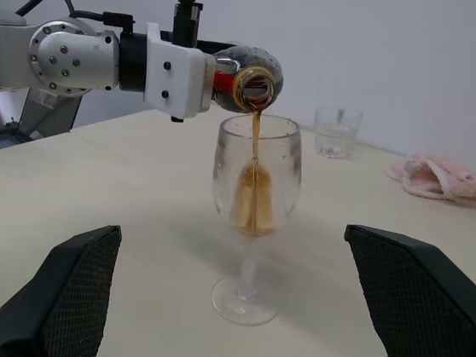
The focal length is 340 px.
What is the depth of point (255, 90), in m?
0.245
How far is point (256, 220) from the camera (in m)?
0.263
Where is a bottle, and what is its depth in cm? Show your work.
Pixel: (248, 81)
Edge pixels: (214, 79), (282, 79)
Span in the image = 282 - 214 = 68 px
Real span ≈ 5.1 cm
Distance from the camera = focal length * real span / span in the image = 340 * 5.1 / 68 = 25.5 cm
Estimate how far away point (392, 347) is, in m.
0.079
